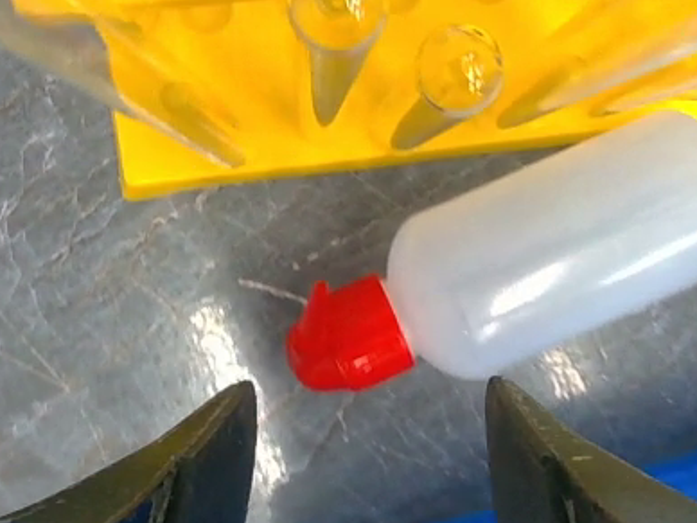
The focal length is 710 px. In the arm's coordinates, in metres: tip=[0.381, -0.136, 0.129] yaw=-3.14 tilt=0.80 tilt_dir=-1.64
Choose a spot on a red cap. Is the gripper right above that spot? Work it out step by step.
Red cap: pixel (345, 344)
Spot straight below the gripper: (356, 353)
Gap right in the image ≈ -0.003 m
Gap up in the image ≈ 0.003 m
Image right, in the arm's axes = (cos(yaw), sin(yaw)) = (cos(-3.14), sin(-3.14)) = (-1.000, -0.002)
Image up, in the arm's axes = (-sin(yaw), cos(yaw)) = (0.002, -1.000)
Move = gap right · image right + gap up · image up = -0.003 · (-1.000, -0.002) + 0.003 · (0.002, -1.000) = (0.003, -0.003) m
Goal = tip + move = (0.381, -0.136) + (0.003, -0.003) = (0.384, -0.139) m
Distance to move = √(0.003² + (-0.003)²) = 0.004 m
Lined up (within 0.02 m)? 0.004 < 0.02, so yes
